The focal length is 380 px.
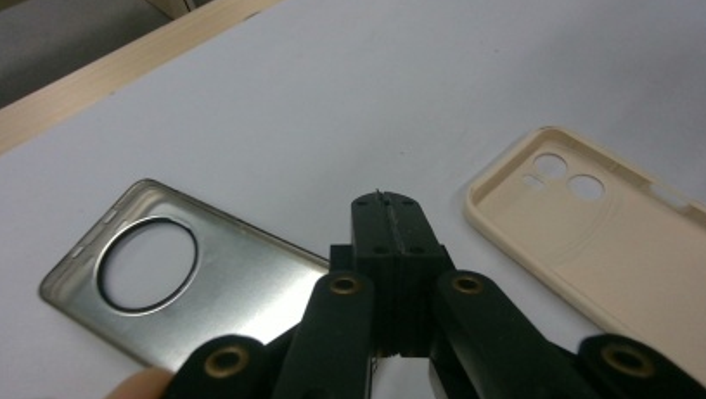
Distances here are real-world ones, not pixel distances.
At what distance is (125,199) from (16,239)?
6.3cm

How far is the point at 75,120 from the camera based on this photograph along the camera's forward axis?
10.60 inches

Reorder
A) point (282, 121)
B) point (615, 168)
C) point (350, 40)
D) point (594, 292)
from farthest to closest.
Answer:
1. point (350, 40)
2. point (282, 121)
3. point (615, 168)
4. point (594, 292)

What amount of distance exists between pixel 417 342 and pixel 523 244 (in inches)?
5.10

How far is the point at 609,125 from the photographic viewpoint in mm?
222

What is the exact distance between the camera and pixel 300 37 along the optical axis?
302 millimetres

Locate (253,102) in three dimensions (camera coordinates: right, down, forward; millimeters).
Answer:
(-70, -68, 263)

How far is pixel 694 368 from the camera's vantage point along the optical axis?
0.148 m

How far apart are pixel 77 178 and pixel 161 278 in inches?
4.12

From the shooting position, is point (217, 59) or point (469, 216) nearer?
point (469, 216)

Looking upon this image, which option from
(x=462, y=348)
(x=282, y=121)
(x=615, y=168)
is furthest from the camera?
(x=282, y=121)

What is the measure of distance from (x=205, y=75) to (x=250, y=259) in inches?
6.58

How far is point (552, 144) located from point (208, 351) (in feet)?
0.710

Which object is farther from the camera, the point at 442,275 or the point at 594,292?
the point at 594,292

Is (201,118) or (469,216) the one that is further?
(201,118)

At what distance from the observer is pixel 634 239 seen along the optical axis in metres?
0.180

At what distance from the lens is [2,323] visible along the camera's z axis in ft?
0.608

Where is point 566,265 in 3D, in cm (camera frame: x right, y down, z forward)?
(10.0, 3.1, 17.6)

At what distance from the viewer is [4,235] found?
21.6 centimetres

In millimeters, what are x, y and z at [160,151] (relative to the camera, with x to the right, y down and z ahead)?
(-126, -32, 244)

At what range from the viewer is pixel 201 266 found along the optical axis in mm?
194

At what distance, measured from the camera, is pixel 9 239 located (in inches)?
8.45

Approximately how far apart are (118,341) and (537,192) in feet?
0.729
